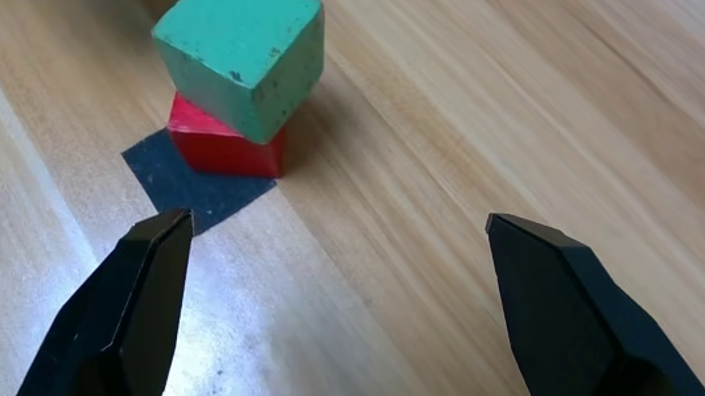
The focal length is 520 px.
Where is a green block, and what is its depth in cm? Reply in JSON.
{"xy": [240, 42], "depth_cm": 16.1}
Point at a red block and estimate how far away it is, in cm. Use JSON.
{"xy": [207, 144], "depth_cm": 20.0}
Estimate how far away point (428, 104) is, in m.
0.233
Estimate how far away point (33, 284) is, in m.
0.215
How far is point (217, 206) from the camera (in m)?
0.222
